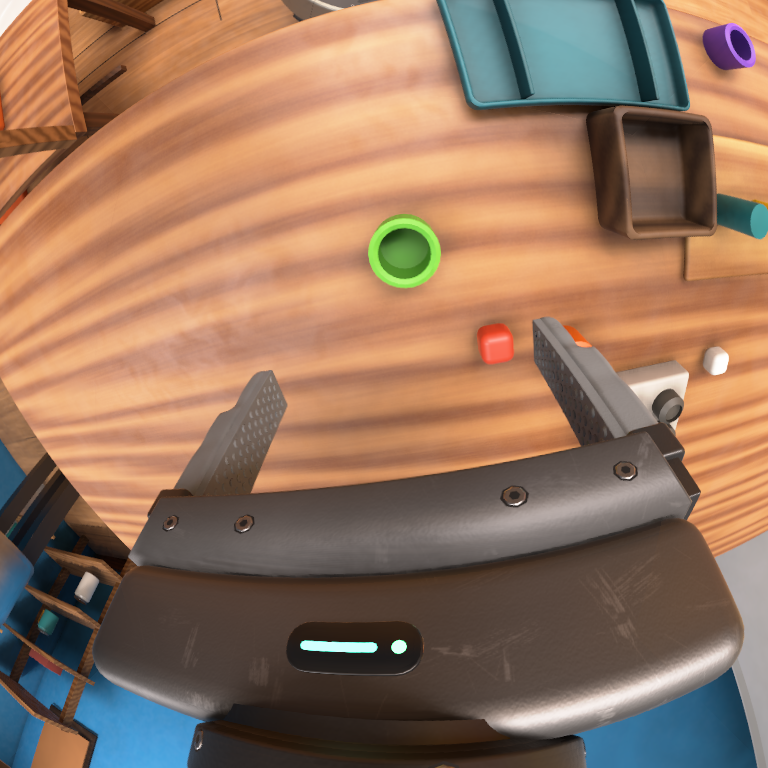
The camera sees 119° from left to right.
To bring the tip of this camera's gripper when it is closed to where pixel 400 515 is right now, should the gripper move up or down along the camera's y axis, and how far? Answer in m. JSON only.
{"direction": "down", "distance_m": 0.030}

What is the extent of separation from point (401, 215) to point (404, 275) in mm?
41

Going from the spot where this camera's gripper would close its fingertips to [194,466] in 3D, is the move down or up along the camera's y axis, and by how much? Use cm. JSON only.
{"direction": "down", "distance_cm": 3.5}

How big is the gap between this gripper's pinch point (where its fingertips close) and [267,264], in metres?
0.165

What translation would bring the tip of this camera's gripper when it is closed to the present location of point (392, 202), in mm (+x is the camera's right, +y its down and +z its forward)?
(-2, -117, 80)

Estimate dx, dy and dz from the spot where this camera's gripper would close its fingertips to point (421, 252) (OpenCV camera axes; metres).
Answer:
(0.019, -0.085, 0.097)

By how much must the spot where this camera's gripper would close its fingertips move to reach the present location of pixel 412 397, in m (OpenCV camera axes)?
(0.017, 0.020, 0.165)

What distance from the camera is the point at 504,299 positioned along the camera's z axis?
26.5 centimetres

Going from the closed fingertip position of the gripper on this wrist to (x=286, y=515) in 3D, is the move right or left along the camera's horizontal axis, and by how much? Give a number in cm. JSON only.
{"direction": "left", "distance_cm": 2.6}

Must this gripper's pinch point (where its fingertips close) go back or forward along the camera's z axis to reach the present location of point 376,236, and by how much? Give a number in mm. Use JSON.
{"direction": "forward", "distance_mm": 64}

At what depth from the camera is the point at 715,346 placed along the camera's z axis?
26.3cm

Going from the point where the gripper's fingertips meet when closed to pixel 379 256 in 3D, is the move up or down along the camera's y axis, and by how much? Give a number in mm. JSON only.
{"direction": "up", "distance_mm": 76}

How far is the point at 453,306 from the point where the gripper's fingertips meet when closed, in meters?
0.137

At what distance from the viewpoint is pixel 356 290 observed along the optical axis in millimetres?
268

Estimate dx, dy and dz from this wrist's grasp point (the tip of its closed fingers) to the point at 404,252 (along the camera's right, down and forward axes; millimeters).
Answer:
(7, -85, 97)

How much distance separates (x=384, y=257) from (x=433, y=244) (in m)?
0.047

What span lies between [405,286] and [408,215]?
0.050m

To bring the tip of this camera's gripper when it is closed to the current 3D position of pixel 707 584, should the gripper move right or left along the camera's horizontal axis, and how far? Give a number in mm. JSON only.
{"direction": "right", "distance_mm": 36}

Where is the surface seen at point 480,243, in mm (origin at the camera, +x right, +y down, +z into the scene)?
(69, -100, 244)

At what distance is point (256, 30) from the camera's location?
68.2 centimetres
